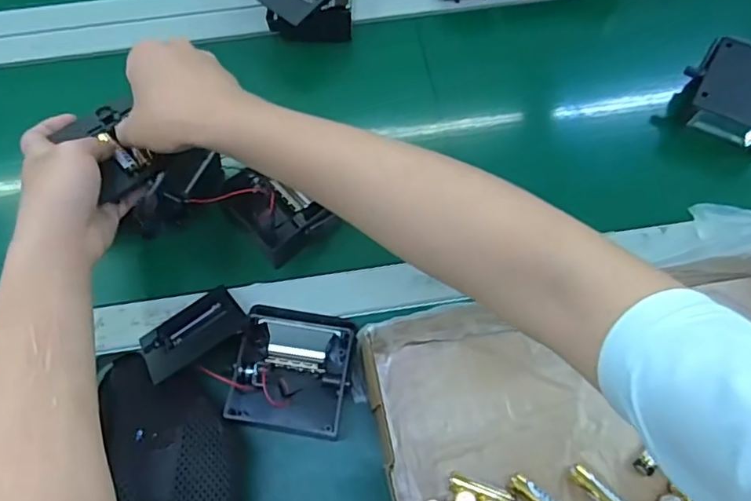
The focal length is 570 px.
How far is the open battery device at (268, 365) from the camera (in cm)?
45.1
